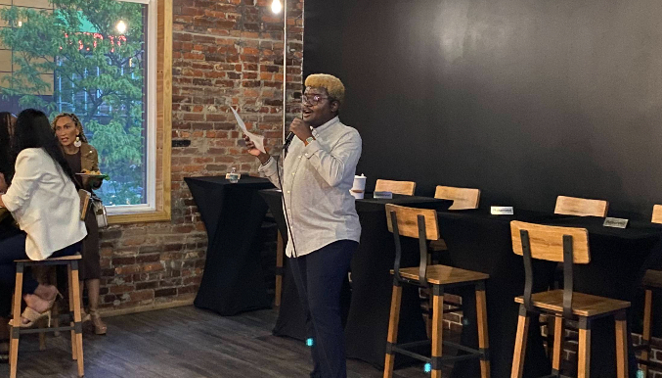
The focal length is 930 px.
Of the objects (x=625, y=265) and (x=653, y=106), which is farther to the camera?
(x=653, y=106)

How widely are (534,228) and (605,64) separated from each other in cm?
185

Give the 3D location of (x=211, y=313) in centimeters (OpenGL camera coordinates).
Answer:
(-89, -93, -687)

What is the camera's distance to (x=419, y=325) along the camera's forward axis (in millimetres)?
5585

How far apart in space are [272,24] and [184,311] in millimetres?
2481

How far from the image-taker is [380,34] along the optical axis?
7.21m

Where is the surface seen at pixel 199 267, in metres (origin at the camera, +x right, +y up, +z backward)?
(-1.04, -0.63, -7.36)

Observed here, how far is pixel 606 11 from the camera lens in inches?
223

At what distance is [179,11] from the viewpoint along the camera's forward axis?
23.3 feet

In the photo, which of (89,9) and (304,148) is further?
(89,9)

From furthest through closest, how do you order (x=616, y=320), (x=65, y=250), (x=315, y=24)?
(x=315, y=24) > (x=65, y=250) > (x=616, y=320)

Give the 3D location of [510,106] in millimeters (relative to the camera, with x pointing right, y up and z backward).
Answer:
(1180, 542, -6195)

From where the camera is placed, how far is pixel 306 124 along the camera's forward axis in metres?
4.33

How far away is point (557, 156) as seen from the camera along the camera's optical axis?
19.4 feet

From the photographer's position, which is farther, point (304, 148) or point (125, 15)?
point (125, 15)

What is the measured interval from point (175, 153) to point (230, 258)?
97 cm

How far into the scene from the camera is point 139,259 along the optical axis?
6962 millimetres

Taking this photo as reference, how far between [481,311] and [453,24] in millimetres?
2571

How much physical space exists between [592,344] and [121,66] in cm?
409

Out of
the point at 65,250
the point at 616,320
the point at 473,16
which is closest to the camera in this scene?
the point at 616,320

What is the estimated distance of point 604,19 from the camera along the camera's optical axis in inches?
223

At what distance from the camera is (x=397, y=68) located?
7069mm

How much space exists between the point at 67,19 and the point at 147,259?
1861mm
